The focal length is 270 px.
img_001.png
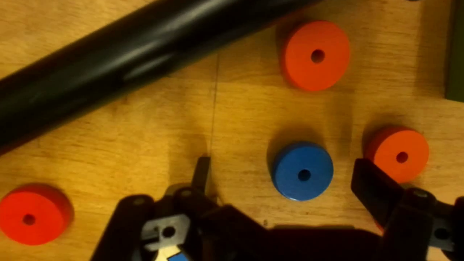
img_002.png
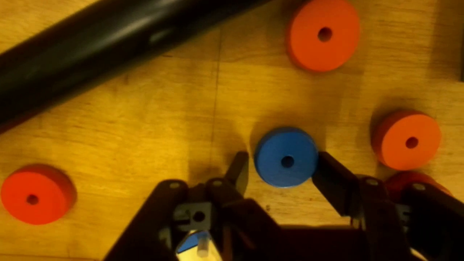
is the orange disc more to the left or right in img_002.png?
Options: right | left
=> right
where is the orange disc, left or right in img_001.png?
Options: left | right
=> right
